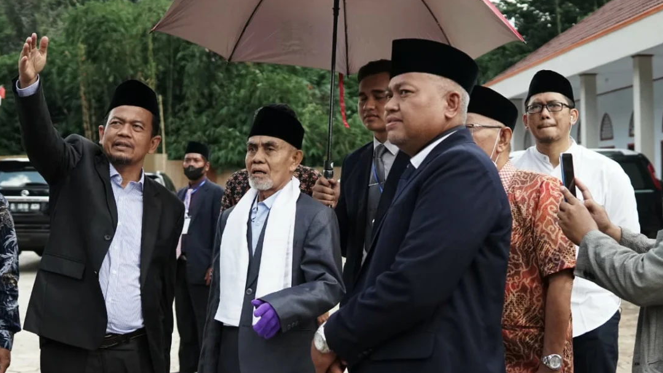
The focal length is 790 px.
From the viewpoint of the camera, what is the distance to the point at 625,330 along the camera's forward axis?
31.2 ft

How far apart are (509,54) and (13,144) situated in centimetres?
2561

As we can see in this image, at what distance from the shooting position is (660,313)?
271cm

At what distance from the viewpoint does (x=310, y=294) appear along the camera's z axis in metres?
3.61

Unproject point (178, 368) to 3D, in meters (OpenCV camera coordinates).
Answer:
(-1.51, 1.79, 7.81)

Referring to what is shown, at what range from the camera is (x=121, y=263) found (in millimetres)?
3780

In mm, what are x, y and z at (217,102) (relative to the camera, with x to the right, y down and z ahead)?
(-4242, -3102, 29387)

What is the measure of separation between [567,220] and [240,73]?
27.0 metres

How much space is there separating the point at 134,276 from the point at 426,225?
6.15ft

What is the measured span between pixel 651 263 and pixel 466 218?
2.22 feet

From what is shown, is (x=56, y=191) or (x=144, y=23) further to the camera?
(x=144, y=23)

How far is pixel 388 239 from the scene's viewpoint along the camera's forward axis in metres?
2.59

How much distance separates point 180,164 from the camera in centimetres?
2989

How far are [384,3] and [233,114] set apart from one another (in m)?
24.2

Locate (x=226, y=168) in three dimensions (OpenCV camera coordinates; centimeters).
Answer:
(-379, -64, 2856)

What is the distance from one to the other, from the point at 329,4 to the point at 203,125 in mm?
24717

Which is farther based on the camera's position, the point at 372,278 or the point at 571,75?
the point at 571,75

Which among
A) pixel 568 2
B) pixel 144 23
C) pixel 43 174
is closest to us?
pixel 43 174

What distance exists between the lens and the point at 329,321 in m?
2.59

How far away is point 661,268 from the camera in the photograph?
8.41 feet

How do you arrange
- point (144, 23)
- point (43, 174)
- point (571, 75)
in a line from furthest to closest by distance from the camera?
point (144, 23) > point (571, 75) > point (43, 174)

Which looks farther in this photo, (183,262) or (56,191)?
(183,262)

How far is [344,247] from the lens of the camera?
14.2 feet
